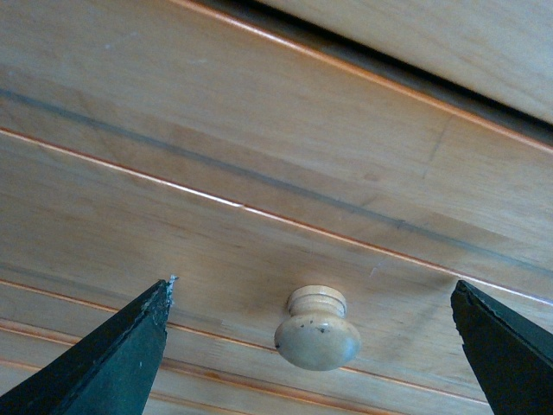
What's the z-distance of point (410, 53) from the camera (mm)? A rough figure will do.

61mm.

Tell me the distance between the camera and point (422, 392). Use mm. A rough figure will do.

I'd say 153mm.

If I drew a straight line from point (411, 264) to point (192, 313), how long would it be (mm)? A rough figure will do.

Around 78mm.

